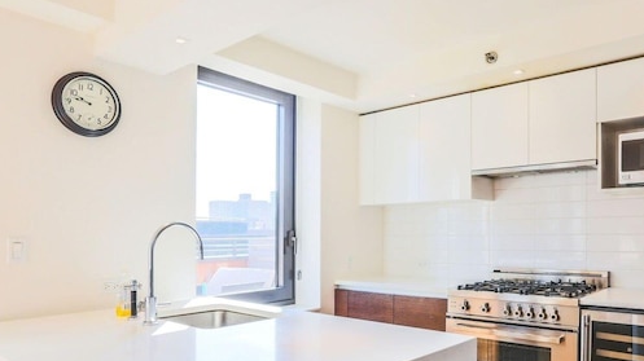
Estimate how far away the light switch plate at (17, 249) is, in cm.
207.0
